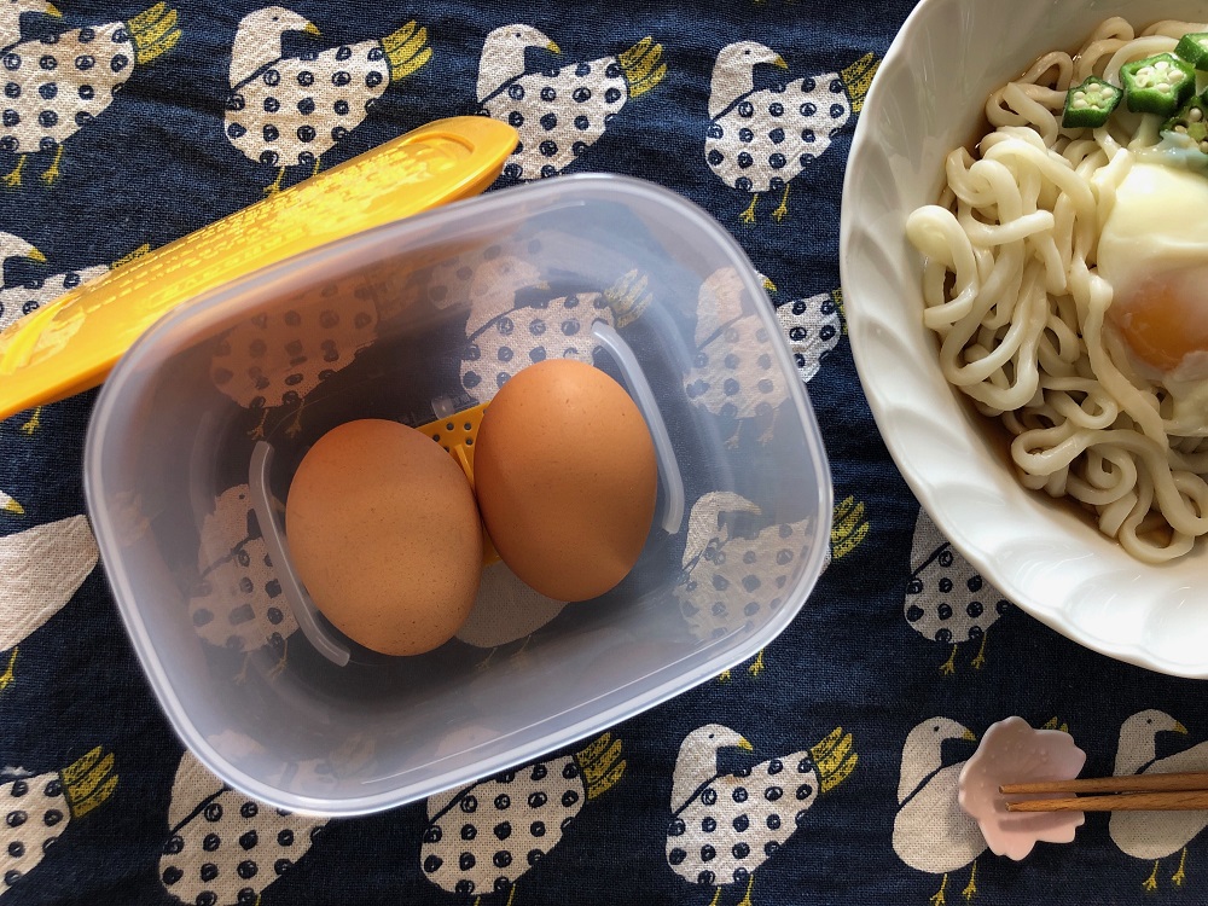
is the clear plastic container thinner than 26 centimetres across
yes

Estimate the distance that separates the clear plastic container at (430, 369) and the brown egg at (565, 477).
5.6 centimetres

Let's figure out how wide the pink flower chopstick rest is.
3.6 centimetres

